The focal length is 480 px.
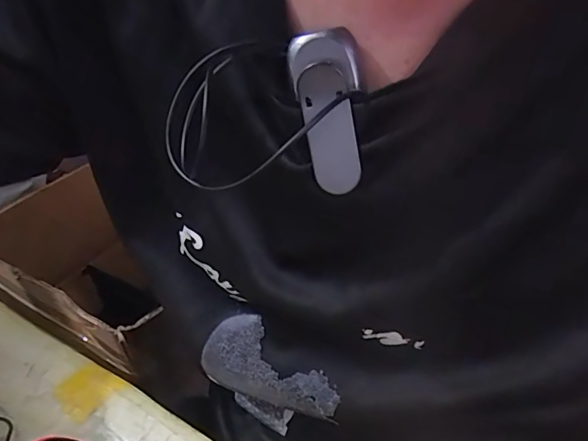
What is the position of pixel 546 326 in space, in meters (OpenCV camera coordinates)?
(0.100, 0.042, 0.193)

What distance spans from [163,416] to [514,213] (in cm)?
22.1

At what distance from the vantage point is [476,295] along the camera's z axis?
195mm

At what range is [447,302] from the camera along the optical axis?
200mm

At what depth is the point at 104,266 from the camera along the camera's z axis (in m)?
0.987

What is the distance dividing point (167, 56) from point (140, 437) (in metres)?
0.204

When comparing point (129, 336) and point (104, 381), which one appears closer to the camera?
point (104, 381)

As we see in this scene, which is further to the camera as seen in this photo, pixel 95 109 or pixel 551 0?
pixel 95 109

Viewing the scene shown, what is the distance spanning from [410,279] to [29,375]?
259mm

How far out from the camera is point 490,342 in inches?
7.95

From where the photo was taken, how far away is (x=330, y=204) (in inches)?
7.12

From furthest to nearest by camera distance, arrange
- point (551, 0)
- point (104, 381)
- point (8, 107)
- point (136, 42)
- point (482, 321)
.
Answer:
point (104, 381)
point (8, 107)
point (136, 42)
point (482, 321)
point (551, 0)

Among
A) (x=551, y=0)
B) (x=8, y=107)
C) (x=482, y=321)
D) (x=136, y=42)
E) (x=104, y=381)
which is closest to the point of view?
(x=551, y=0)

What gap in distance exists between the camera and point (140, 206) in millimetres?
269

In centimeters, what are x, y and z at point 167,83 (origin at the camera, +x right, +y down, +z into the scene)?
(-5.9, -6.4, 22.6)

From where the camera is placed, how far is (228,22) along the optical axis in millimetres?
185

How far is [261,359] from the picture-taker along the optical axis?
0.250 meters

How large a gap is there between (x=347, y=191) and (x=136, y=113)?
0.123 m

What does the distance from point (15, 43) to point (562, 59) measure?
0.237 metres

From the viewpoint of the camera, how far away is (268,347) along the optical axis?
0.250m

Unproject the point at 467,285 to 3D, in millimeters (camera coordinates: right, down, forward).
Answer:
(69, 26, 194)

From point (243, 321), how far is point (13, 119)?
16.0 centimetres

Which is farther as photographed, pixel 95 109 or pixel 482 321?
pixel 95 109
